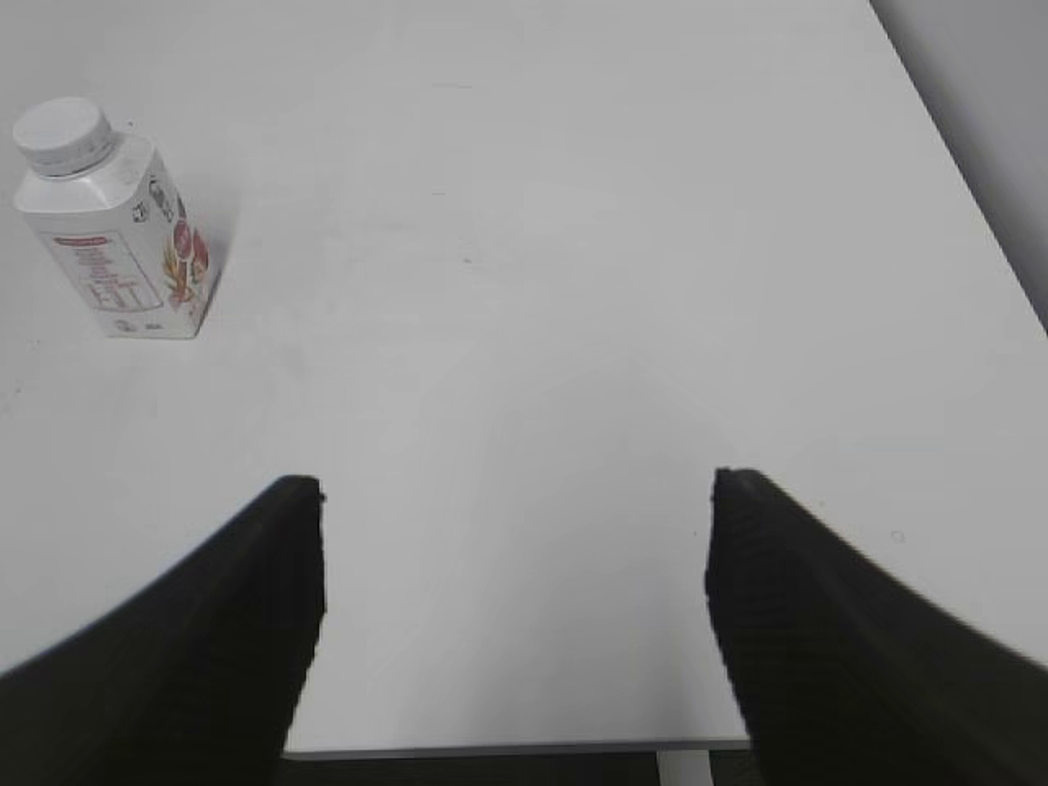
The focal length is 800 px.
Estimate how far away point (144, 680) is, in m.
0.070
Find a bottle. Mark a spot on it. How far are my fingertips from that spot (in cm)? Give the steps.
Where the fingertips would meet: pixel (520, 531), depth ≈ 12.1 cm
Bottle: pixel (126, 246), depth ≈ 39.0 cm
Forward = object depth - fingertip depth = 39.0 - 12.1 = 26.9 cm
Right of the fingertips ≈ -19.2 cm
Down from the fingertips ≈ -8.2 cm
Straight-line distance = √(forward² + right² + down²) = √(26.9² + (-19.2)² + (-8.2)²) = 34.1 cm
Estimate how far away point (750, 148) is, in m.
0.538
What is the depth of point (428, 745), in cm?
32.1
